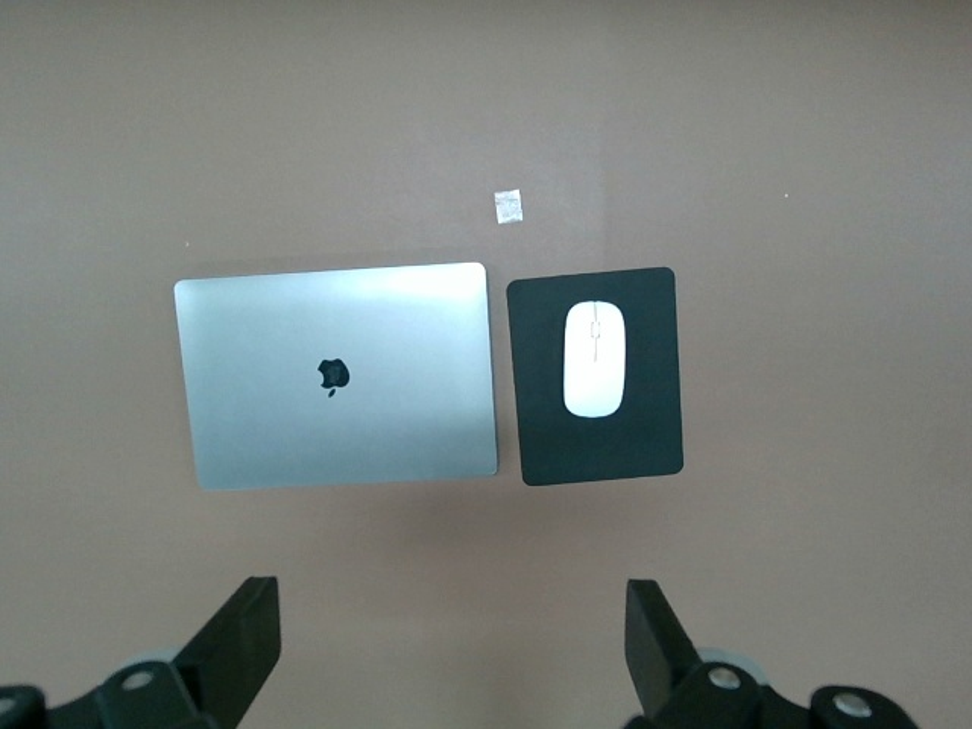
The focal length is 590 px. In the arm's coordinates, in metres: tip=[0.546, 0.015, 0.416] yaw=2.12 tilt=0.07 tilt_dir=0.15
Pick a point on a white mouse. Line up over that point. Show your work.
White mouse: at (596, 322)
Where the gripper would land: (491, 371)
Gap right in the picture ≈ 0.102 m
Gap up in the picture ≈ 0.044 m
Picture right, in the arm's axes = (cos(yaw), sin(yaw)) = (cos(2.12), sin(2.12)) = (-0.522, 0.853)
Picture up, in the arm's axes = (-sin(yaw), cos(yaw)) = (-0.853, -0.522)
Move = gap right × picture right + gap up × picture up = 0.102 × (-0.522, 0.853) + 0.044 × (-0.853, -0.522) = (-0.091, 0.064) m
New position = tip + move = (0.546, 0.015) + (-0.091, 0.064) = (0.455, 0.079) m
Distance to move = √((-0.091)² + 0.064²) = 0.111 m
Lined up already (within 0.02 m)? 0.111 ≥ 0.02, so no
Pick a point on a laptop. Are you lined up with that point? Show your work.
Laptop: at (328, 375)
Where the gripper would land: (491, 371)
Gap right in the picture ≈ -0.159 m
Gap up in the picture ≈ -0.001 m
Picture right, in the arm's axes = (cos(yaw), sin(yaw)) = (cos(2.12), sin(2.12)) = (-0.522, 0.853)
Picture up, in the arm's axes = (-sin(yaw), cos(yaw)) = (-0.853, -0.522)
Move = gap right × picture right + gap up × picture up = -0.159 × (-0.522, 0.853) + (-0.001) × (-0.853, -0.522) = (0.084, -0.135) m
New position = tip + move = (0.546, 0.015) + (0.084, -0.135) = (0.630, -0.120) m
Distance to move = √(0.084² + (-0.135)²) = 0.159 m
Lined up (within 0.02 m)? 0.159 ≥ 0.02, so no
